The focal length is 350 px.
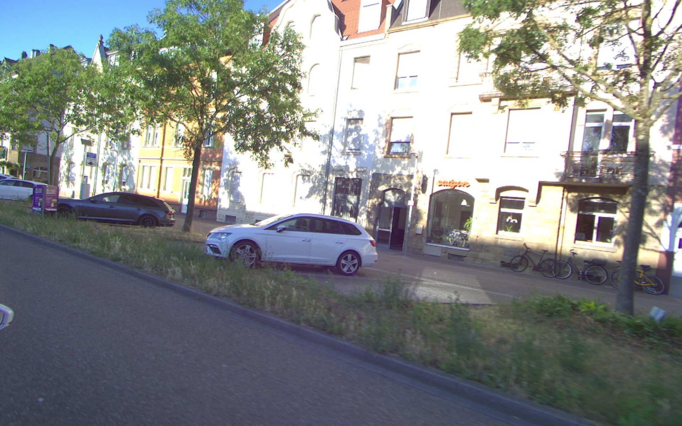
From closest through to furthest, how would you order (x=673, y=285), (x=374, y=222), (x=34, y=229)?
(x=34, y=229), (x=673, y=285), (x=374, y=222)

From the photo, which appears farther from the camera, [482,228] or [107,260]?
[482,228]

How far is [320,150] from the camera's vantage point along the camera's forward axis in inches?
811

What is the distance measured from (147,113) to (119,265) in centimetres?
879

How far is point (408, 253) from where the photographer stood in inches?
690

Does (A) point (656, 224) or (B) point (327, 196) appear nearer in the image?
(A) point (656, 224)

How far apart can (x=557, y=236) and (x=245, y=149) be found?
12.5 metres

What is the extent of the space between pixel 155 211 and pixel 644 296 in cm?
1832

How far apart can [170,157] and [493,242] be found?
82.4 ft

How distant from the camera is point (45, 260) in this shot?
7.02 meters

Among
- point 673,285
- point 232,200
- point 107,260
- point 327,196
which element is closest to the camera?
point 107,260

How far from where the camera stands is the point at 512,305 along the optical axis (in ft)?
23.6

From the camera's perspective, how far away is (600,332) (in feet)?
18.3

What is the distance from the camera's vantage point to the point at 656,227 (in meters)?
12.7

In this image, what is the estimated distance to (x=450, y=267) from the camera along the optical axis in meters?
14.0

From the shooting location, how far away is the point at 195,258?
276 inches

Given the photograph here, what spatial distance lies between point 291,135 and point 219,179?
1423 cm

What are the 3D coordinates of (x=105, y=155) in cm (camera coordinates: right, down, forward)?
(-2304, -627, 3405)

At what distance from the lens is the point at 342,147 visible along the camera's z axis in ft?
65.2

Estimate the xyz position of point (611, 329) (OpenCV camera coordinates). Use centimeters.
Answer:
(438, 168, 571)

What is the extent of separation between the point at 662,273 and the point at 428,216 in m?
8.78

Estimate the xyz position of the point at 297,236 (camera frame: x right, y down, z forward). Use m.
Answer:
(-1.10, 0.33, 8.50)

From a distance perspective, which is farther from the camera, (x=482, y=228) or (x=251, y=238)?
(x=482, y=228)
